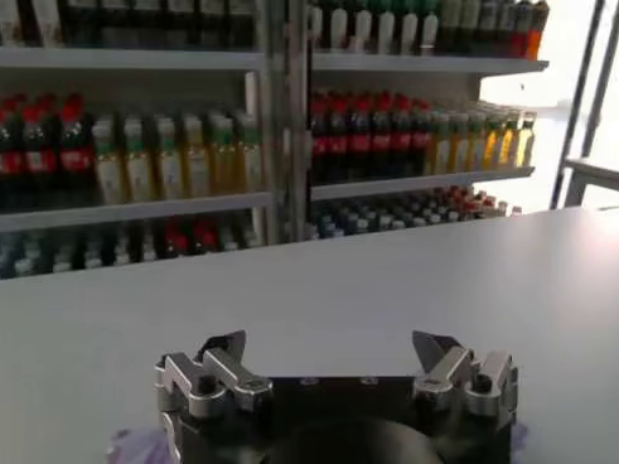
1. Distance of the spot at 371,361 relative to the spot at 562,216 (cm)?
About 60.9 centimetres.
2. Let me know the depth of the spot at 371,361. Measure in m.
The depth is 0.392 metres.
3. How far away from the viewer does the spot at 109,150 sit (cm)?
It's 98.4 centimetres away.
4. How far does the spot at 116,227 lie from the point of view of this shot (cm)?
I'd estimate 122.1 centimetres.
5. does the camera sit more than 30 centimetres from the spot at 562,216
yes
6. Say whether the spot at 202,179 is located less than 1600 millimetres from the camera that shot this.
yes
